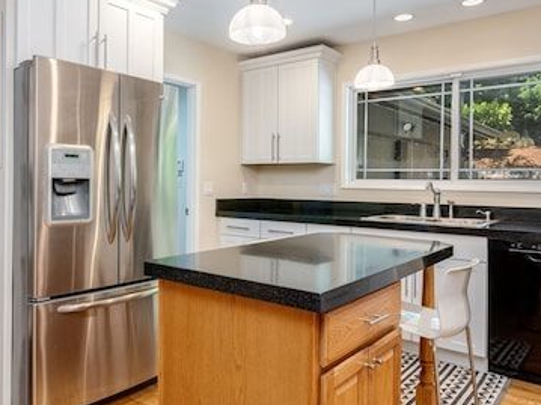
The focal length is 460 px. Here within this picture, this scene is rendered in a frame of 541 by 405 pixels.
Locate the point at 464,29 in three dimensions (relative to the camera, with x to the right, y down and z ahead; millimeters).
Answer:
(1497, -1350, 3688)

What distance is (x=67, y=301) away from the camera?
2333 mm

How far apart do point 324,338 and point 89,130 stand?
1.70 m

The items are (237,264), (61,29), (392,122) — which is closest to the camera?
(237,264)

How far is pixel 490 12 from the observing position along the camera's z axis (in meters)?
3.51

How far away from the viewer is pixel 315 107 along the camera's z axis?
162 inches

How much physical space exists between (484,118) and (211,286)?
309 centimetres

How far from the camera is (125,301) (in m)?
2.61

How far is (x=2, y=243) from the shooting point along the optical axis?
2269mm

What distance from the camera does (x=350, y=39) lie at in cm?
413

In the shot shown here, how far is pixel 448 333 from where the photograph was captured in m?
1.89

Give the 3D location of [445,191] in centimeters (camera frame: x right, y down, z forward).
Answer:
(140, -9, 386)

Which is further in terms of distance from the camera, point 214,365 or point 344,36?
point 344,36

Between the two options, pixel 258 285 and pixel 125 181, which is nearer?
pixel 258 285

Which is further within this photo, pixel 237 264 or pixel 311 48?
pixel 311 48

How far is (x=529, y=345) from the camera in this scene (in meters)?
3.02

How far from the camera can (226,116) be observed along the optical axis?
14.4 ft

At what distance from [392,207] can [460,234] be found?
3.06ft

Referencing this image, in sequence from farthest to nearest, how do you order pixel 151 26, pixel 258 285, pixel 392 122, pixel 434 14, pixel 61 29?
pixel 392 122 > pixel 434 14 > pixel 151 26 > pixel 61 29 > pixel 258 285

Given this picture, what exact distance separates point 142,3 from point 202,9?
1.98 ft

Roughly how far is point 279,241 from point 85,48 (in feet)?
5.10

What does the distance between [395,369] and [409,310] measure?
394 millimetres

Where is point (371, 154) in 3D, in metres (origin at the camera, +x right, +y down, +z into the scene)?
(0.91, -0.44, 4.30)
